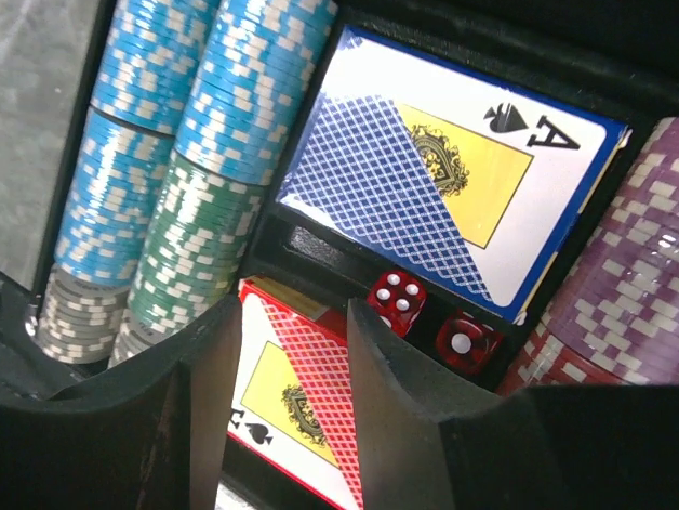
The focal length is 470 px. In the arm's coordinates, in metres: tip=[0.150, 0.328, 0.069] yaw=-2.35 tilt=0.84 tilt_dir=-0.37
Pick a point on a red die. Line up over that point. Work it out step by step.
Red die: at (395, 299)
Going straight down, the gripper lands at: (337, 284)
Error right in the picture ≈ 0.025 m
Error up in the picture ≈ -0.002 m
Picture right, in the arm's axes = (cos(yaw), sin(yaw)) = (cos(-2.35), sin(-2.35)) = (-0.703, -0.711)
Picture up, in the arm's axes = (-sin(yaw), cos(yaw)) = (0.711, -0.703)
Move = error right × picture right + error up × picture up = 0.025 × (-0.703, -0.711) + (-0.002) × (0.711, -0.703) = (-0.019, -0.016) m
New position = tip + move = (0.150, 0.328) + (-0.019, -0.016) = (0.131, 0.312) m
Length of the move = √((-0.019)² + (-0.016)²) = 0.025 m
Lined up already (within 0.02 m)? 0.025 ≥ 0.02, so no
